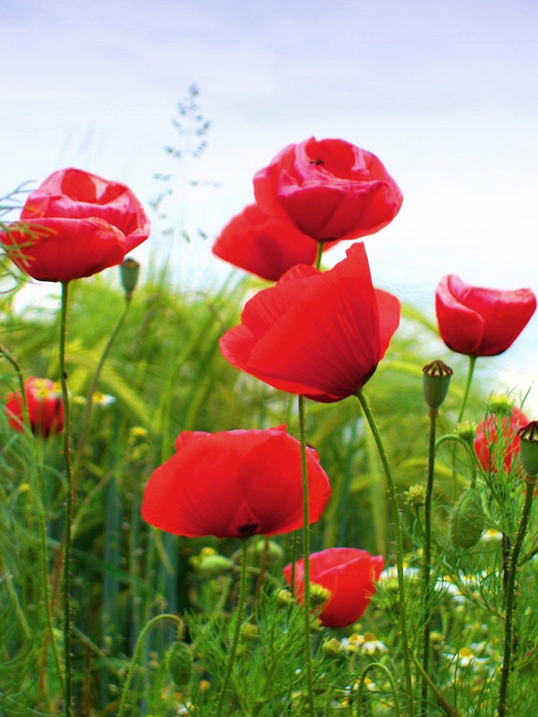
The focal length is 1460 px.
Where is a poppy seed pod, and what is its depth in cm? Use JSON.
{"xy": [436, 383], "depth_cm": 49.8}
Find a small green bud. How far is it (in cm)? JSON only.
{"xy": [467, 519], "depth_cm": 49.3}
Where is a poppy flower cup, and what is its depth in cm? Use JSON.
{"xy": [234, 485], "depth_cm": 49.2}
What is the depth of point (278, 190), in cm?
52.9
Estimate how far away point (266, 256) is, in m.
0.60
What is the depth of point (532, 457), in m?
0.44
